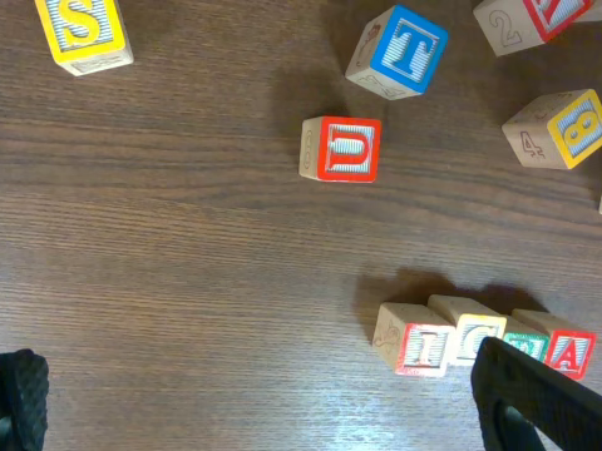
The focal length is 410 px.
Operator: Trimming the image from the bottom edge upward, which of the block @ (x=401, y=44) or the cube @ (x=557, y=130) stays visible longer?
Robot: The block.
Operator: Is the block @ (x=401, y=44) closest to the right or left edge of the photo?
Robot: Right.
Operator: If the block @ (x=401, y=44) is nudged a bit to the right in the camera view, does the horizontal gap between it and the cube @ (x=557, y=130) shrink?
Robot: Yes.
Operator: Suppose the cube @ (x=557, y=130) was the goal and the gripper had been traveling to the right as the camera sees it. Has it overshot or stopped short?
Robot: Stopped short.
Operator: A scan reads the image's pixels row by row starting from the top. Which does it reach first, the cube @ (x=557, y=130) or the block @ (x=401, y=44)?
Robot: The block.
